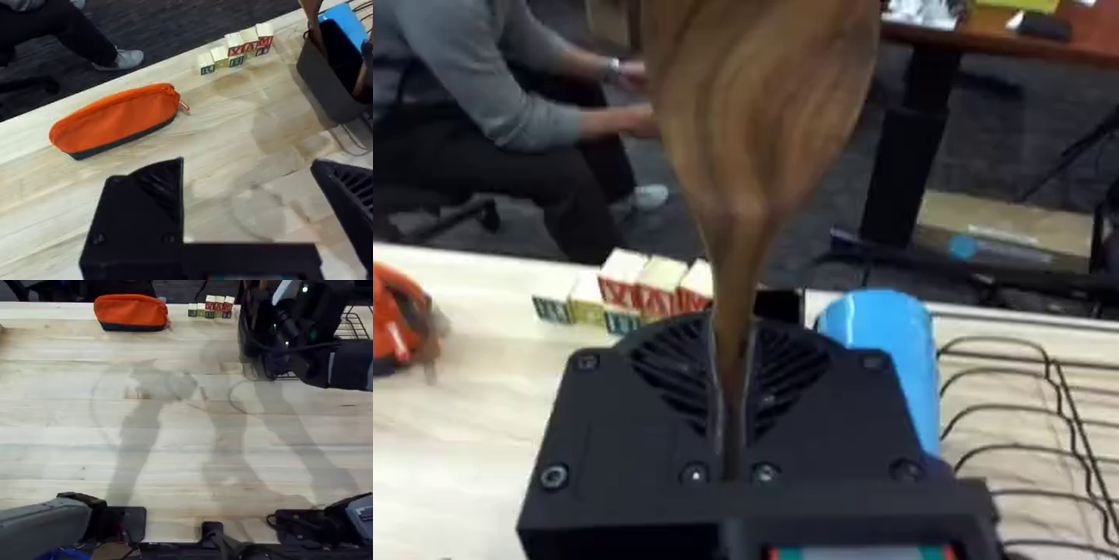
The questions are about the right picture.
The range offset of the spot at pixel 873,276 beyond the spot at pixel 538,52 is 16 in.
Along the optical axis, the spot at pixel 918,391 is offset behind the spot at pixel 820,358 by 7 in.
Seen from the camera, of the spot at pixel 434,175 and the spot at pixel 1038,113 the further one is the spot at pixel 1038,113.
